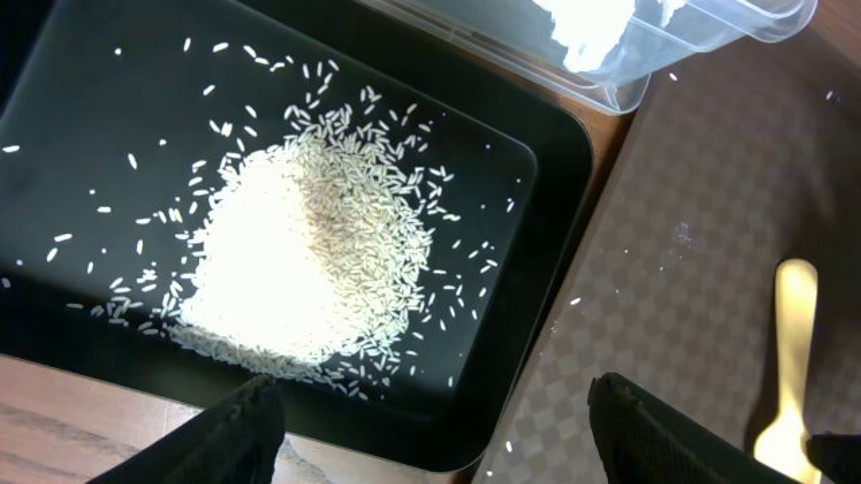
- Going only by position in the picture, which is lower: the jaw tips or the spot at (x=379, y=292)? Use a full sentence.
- In the picture, the jaw tips appear lower than the spot at (x=379, y=292).
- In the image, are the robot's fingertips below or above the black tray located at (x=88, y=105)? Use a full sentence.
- In the image, the robot's fingertips are below the black tray located at (x=88, y=105).
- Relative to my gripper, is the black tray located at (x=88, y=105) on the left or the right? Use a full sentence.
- Relative to the gripper, the black tray located at (x=88, y=105) is on the left.
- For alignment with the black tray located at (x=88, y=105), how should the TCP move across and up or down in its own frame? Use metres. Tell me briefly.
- You'd move 0.158m to the left and 0.041m up.
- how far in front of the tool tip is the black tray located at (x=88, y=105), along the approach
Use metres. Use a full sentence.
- The approach-axis offset between the TCP and the black tray located at (x=88, y=105) is 0.135m.
